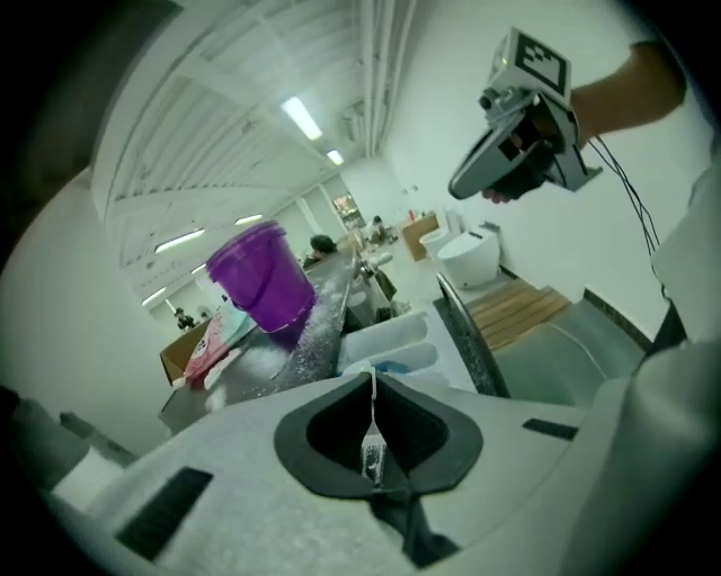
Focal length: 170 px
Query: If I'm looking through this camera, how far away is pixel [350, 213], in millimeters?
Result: Measured from the camera, pixel [350, 213] is 5278 mm away.
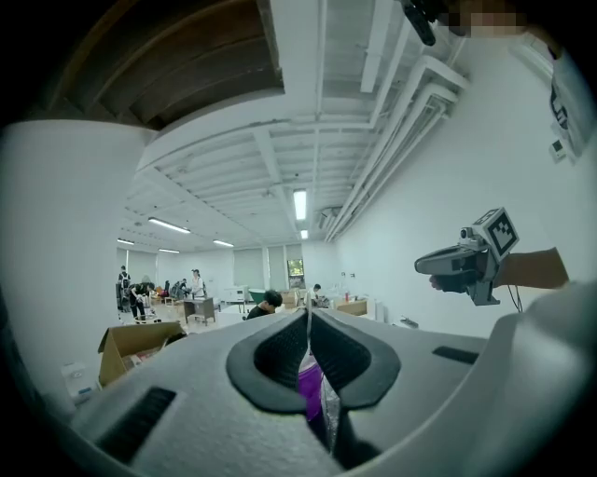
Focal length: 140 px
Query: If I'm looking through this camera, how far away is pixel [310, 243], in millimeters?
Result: Measured from the camera, pixel [310, 243] is 5093 mm away.
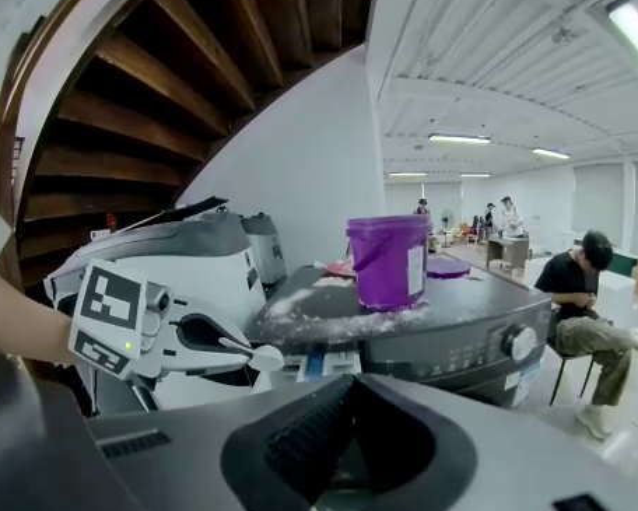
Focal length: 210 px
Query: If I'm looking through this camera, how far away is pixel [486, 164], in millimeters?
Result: Measured from the camera, pixel [486, 164] is 4244 mm away.
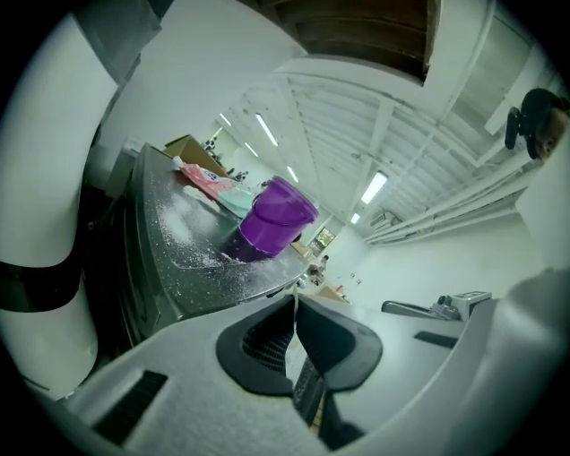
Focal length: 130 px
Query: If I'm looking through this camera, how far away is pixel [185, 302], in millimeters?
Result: Measured from the camera, pixel [185, 302] is 92 mm away.
